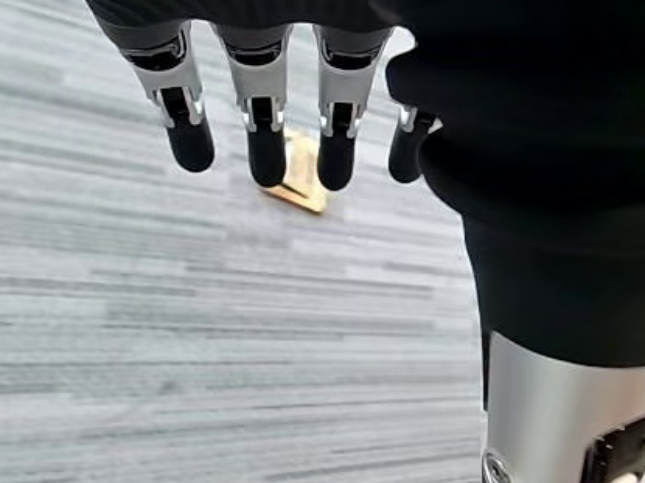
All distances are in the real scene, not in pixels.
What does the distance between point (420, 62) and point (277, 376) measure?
2.149 ft

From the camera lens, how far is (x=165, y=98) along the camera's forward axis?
0.15 meters

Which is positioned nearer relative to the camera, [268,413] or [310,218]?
[268,413]

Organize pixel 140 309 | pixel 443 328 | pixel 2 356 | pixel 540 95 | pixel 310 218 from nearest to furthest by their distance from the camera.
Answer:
pixel 540 95, pixel 2 356, pixel 140 309, pixel 310 218, pixel 443 328

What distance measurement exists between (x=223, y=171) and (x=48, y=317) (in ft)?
0.98

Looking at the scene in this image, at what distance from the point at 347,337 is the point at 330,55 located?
0.63 meters

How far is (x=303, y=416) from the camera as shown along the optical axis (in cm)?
67.8

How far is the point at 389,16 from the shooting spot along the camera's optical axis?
63mm

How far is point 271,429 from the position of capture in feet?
2.13

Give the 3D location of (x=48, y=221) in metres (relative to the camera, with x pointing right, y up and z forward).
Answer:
(-0.330, 0.024, 0.579)

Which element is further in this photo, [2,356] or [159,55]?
[2,356]

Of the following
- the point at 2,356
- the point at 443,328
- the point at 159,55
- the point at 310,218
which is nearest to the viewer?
the point at 159,55

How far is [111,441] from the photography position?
554 millimetres

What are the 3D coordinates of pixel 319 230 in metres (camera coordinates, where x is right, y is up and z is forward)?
(-0.005, 0.016, 0.760)

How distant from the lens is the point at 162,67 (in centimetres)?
13.5

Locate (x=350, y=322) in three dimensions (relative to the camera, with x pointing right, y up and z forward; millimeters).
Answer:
(43, -127, 750)

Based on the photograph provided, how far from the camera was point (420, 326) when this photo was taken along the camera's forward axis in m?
0.81

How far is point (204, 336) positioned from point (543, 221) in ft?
2.06

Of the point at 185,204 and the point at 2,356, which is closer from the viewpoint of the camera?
the point at 2,356

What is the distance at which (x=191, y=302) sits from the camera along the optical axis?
0.64m

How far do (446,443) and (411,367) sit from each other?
0.14 meters

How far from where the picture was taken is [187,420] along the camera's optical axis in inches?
23.65

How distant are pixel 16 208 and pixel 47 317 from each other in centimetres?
13.3
